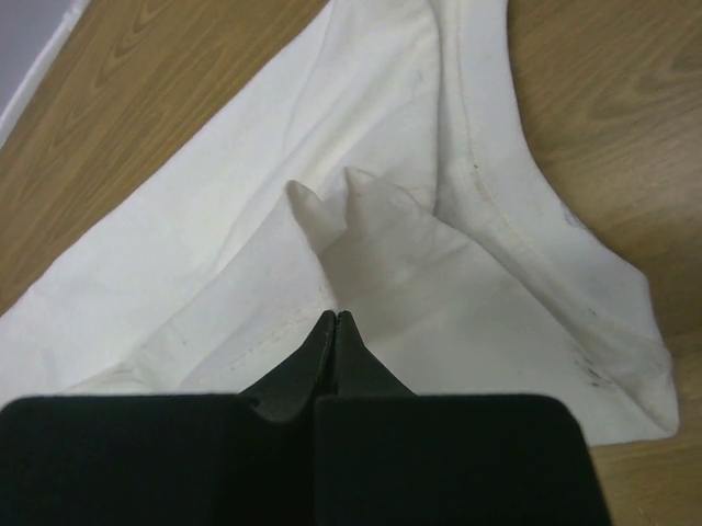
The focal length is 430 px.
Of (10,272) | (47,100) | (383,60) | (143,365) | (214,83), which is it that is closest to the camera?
(383,60)

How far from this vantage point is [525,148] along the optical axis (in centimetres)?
17.1

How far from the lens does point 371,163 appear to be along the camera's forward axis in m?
0.211

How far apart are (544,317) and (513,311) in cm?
1.2

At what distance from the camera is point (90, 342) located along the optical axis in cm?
37.7

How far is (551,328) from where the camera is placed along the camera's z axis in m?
0.163

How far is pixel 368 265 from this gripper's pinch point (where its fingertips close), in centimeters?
6.1

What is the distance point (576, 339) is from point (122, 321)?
0.326m

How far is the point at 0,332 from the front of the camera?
1.537ft

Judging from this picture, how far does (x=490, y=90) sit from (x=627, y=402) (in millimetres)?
132

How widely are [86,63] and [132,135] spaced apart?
9.7cm

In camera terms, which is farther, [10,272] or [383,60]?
[10,272]

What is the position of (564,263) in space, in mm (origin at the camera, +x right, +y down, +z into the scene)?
(81, -1, 165)

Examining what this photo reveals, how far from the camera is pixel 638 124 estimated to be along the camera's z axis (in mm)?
156

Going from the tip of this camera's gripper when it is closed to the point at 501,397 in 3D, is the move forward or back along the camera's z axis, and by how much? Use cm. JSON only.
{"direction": "back", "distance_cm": 11.5}

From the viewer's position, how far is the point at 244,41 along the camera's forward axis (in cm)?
26.1

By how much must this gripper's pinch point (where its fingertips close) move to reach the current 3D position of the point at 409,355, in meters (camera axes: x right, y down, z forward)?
(0.032, 0.022, 0.052)

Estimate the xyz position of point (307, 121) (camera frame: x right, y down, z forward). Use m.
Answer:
(-0.025, -0.077, 0.231)

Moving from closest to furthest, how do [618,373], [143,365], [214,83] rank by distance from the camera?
[618,373] < [214,83] < [143,365]

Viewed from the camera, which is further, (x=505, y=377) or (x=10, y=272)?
(x=10, y=272)

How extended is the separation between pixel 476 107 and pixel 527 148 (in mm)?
30

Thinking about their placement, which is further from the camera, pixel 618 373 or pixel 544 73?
pixel 544 73

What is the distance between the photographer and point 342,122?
0.219 m

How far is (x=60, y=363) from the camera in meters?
0.412

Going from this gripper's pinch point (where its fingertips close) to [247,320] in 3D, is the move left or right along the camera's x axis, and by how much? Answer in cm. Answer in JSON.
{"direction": "left", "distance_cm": 5.4}

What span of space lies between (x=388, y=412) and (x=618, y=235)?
16.2cm

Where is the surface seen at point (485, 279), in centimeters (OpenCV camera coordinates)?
(5.4, 0.6, 17.8)
